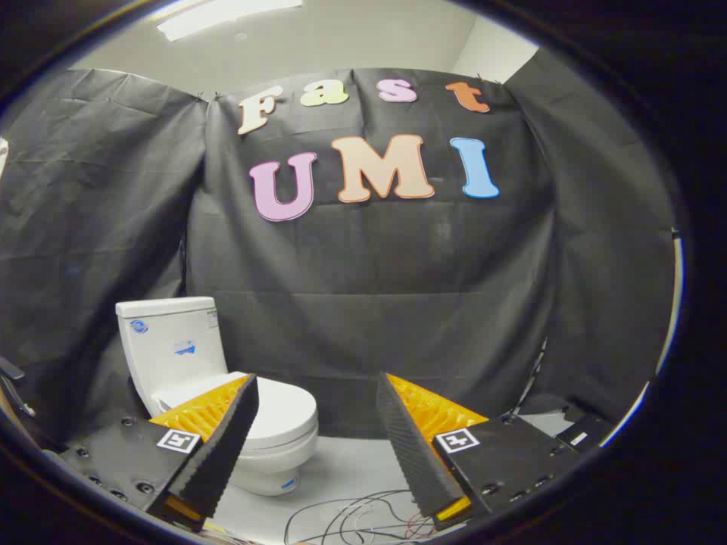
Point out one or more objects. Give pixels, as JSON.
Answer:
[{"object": "toilet", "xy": [260, 423]}]

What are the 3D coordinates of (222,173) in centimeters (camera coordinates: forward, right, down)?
(91.9, -62.3, -53.5)

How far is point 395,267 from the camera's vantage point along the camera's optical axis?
2.731 feet

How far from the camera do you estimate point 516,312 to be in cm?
78.4

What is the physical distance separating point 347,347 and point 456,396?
0.49m

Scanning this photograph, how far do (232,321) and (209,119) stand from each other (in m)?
1.20

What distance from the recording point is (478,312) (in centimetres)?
80.7

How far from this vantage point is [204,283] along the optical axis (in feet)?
2.94

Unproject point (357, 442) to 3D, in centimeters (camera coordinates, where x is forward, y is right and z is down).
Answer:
(73.6, 1.0, 74.0)

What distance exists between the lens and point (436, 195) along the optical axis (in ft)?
2.62

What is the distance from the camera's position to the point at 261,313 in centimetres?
88.9

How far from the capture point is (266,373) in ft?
2.87

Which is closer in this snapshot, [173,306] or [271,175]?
[173,306]

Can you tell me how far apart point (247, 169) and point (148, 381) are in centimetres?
100.5

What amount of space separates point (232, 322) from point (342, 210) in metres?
0.67

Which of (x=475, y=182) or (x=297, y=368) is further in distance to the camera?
(x=297, y=368)

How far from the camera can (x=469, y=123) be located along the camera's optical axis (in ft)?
2.52
